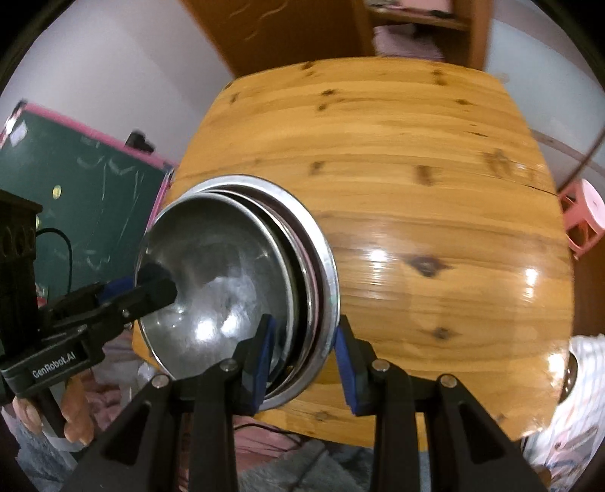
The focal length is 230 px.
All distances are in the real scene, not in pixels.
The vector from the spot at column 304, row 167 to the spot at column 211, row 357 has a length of 251 millimetres.
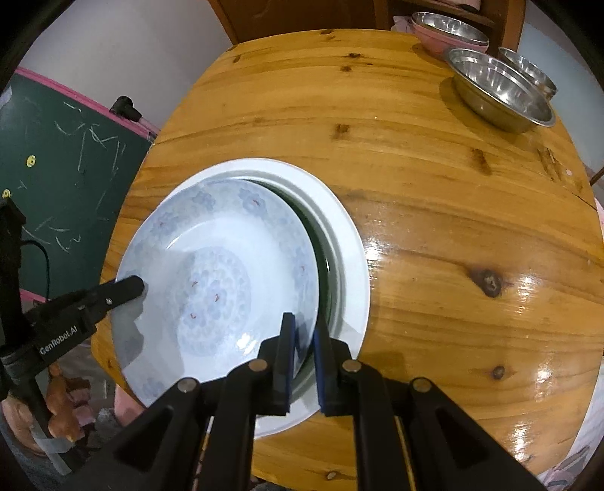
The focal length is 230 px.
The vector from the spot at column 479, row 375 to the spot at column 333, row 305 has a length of 125 millimetres.
